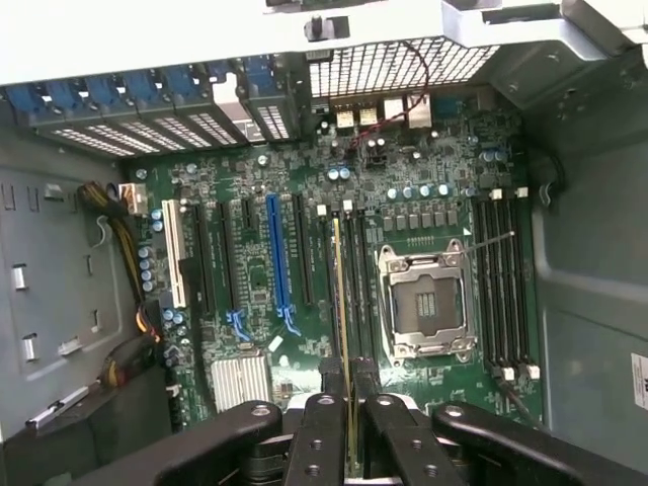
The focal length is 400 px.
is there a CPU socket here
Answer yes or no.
Yes.
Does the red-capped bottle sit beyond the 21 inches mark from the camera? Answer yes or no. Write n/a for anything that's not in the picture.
n/a
